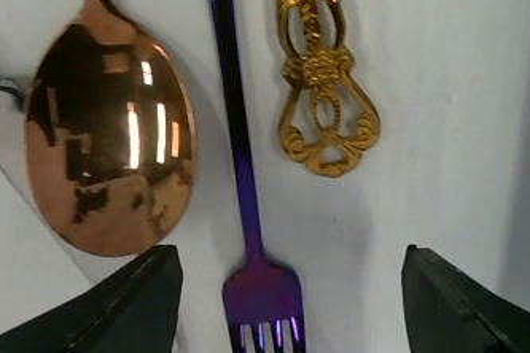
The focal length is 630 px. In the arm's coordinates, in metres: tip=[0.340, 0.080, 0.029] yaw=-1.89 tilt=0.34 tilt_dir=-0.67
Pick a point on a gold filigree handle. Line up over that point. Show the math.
Gold filigree handle: at (341, 135)
Where the gripper would land: (277, 201)
Error right in the picture ≈ 0.016 m
Error up in the picture ≈ 0.020 m
Picture right, in the arm's axes = (cos(yaw), sin(yaw)) = (cos(-1.89), sin(-1.89)) = (-0.314, -0.949)
Picture up, in the arm's axes = (-sin(yaw), cos(yaw)) = (0.949, -0.314)
Move = error right × picture right + error up × picture up = 0.016 × (-0.314, -0.949) + 0.020 × (0.949, -0.314) = (0.014, -0.021) m
Goal = tip + move = (0.340, 0.080) + (0.014, -0.021) = (0.354, 0.059) m
Distance to move = √(0.014² + (-0.021)²) = 0.025 m
Lined up to begin with (within 0.02 m)? 0.025 ≥ 0.02, so no
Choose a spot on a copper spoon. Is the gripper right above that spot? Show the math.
Copper spoon: at (110, 139)
Where the gripper would land: (277, 201)
Error right in the picture ≈ -0.037 m
Error up in the picture ≈ 0.032 m
Picture right, in the arm's axes = (cos(yaw), sin(yaw)) = (cos(-1.89), sin(-1.89)) = (-0.314, -0.949)
Picture up, in the arm's axes = (-sin(yaw), cos(yaw)) = (0.949, -0.314)
Move = error right × picture right + error up × picture up = -0.037 × (-0.314, -0.949) + 0.032 × (0.949, -0.314) = (0.042, 0.025) m
Goal = tip + move = (0.340, 0.080) + (0.042, 0.025) = (0.382, 0.105) m
Distance to move = √(0.042² + 0.025²) = 0.049 m
Lined up (within 0.02 m)? 0.049 ≥ 0.02, so no
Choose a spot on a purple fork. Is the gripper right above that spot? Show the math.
Purple fork: at (263, 301)
Where the gripper would land: (277, 201)
Error right in the picture ≈ -0.005 m
Error up in the picture ≈ -0.032 m
Picture right, in the arm's axes = (cos(yaw), sin(yaw)) = (cos(-1.89), sin(-1.89)) = (-0.314, -0.949)
Picture up, in the arm's axes = (-sin(yaw), cos(yaw)) = (0.949, -0.314)
Move = error right × picture right + error up × picture up = -0.005 × (-0.314, -0.949) + (-0.032) × (0.949, -0.314) = (-0.029, 0.015) m
Goal = tip + move = (0.340, 0.080) + (-0.029, 0.015) = (0.311, 0.095) m
Distance to move = √((-0.029)² + 0.015²) = 0.033 m
Lined up (within 0.02 m)? 0.033 ≥ 0.02, so no
